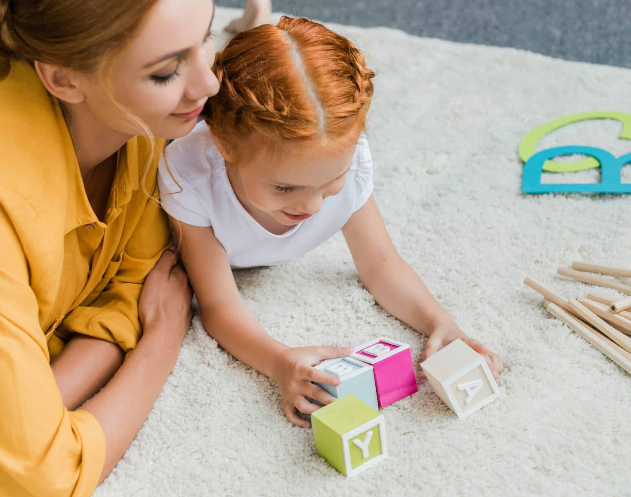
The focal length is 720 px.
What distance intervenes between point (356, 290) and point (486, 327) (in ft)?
0.67

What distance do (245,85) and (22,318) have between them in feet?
1.19

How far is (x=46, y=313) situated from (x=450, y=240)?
653 millimetres

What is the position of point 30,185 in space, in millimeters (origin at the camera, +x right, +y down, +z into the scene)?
(-315, -69, 795)

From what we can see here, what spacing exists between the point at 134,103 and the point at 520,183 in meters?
0.80

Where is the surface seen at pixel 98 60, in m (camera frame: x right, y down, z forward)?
(-0.23, -0.20, 0.75)

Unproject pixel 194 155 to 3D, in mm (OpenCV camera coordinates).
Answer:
(-169, -131, 1009)

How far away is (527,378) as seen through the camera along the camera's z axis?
93 centimetres

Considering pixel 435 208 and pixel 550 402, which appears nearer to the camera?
pixel 550 402

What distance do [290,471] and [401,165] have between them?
29.3 inches

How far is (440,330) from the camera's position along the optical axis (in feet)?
3.19

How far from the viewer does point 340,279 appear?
1.15 metres

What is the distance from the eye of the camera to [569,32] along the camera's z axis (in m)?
1.92

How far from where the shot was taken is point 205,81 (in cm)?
80

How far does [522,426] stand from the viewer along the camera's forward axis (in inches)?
33.8

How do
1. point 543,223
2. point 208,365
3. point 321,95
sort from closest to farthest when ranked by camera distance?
point 321,95 < point 208,365 < point 543,223

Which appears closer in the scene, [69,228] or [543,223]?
[69,228]

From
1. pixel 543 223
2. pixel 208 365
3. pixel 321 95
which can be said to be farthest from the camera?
pixel 543 223

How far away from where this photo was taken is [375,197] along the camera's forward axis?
134 cm

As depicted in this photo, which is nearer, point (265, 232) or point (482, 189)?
point (265, 232)

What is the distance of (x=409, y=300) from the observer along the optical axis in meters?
1.04

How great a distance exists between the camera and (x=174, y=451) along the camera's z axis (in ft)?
2.90

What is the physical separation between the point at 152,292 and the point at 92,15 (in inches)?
17.3
